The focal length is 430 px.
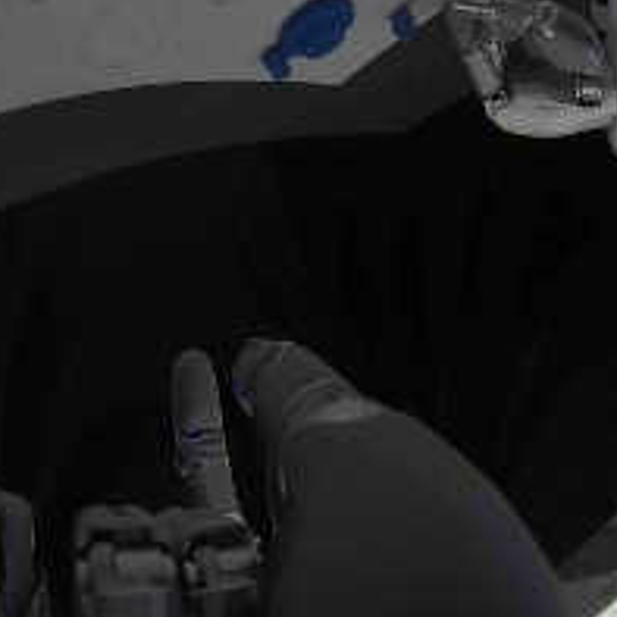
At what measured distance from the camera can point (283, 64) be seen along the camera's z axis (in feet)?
1.155

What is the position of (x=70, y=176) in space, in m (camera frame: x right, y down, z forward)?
(-0.210, -0.107, 0.351)

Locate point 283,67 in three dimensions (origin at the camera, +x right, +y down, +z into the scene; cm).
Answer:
(-2.0, -16.7, 35.4)

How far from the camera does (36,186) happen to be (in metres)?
0.332

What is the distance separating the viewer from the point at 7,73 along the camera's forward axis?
19.7 centimetres

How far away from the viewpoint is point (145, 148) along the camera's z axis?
410mm

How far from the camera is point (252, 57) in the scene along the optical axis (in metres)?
0.351

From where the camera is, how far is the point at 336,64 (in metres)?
0.451

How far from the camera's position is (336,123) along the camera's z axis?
2.205 ft

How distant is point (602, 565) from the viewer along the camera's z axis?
202.8 centimetres

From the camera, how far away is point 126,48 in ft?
0.827

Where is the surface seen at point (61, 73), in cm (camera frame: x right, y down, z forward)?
(-14.8, -12.6, 23.1)
